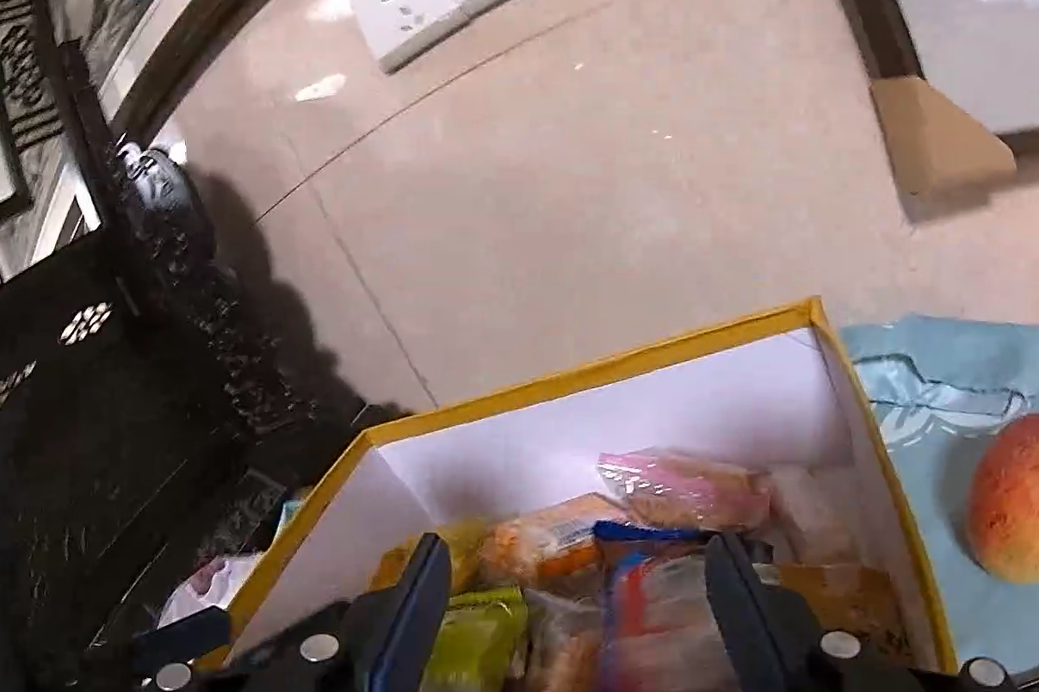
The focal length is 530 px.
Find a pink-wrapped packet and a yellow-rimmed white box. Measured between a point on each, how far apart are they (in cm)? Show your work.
Pink-wrapped packet: at (691, 488), depth ~ 23.1 cm
Yellow-rimmed white box: at (905, 530), depth ~ 12.9 cm
Gap across the image ~ 4.4 cm
Depth gap = 23.1 - 12.9 = 10.2 cm
Total distance = sqrt(gap across the image**2 + depth gap**2) = sqrt(4.4**2 + 10.2**2) = 11.1 cm
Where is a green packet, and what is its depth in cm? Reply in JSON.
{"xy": [472, 651], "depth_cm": 21.5}
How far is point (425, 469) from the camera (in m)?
0.38
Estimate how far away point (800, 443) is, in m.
0.29
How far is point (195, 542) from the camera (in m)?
0.42
